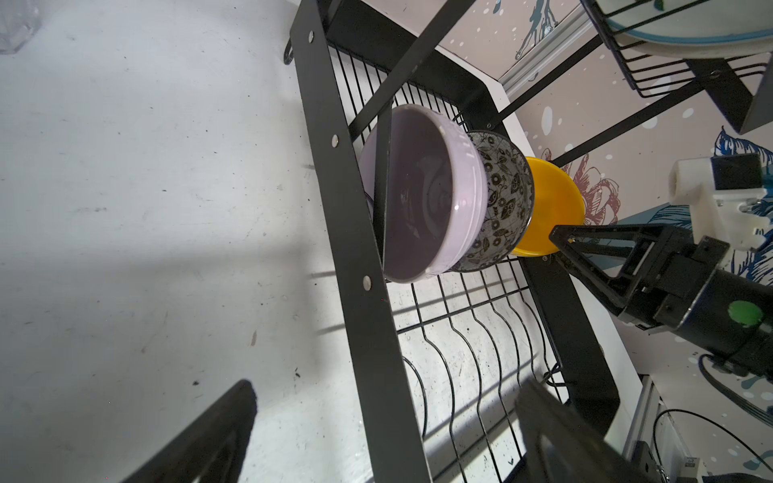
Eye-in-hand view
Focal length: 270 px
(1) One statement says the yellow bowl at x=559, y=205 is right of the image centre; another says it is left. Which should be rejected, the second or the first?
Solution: The second
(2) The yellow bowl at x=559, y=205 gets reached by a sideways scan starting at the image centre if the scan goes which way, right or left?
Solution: Right
